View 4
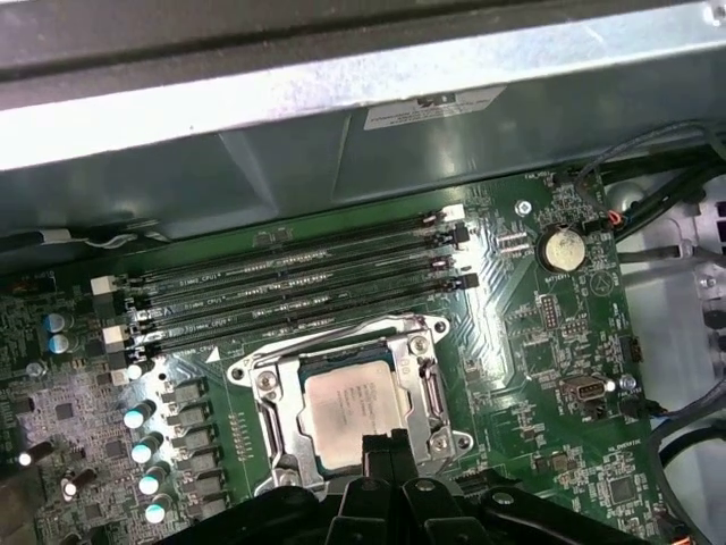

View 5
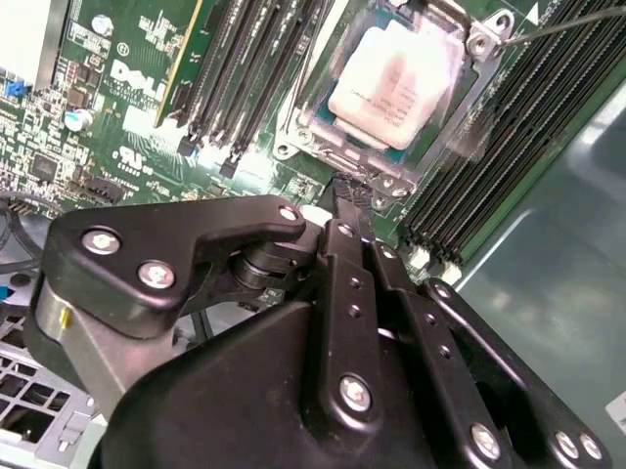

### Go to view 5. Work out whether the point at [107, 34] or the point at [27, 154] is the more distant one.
the point at [27, 154]

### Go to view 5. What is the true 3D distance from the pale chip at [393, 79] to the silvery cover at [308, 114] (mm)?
around 40 millimetres

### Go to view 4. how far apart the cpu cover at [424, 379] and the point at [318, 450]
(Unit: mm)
around 56 millimetres

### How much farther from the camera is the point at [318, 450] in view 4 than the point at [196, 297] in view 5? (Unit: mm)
102 millimetres

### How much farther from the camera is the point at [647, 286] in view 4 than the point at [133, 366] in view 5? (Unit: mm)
174 millimetres

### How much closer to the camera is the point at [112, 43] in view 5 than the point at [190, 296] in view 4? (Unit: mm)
28 millimetres

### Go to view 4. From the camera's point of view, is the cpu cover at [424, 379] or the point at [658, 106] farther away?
the cpu cover at [424, 379]

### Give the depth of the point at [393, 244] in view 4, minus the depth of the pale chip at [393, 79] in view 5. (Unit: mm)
40 millimetres

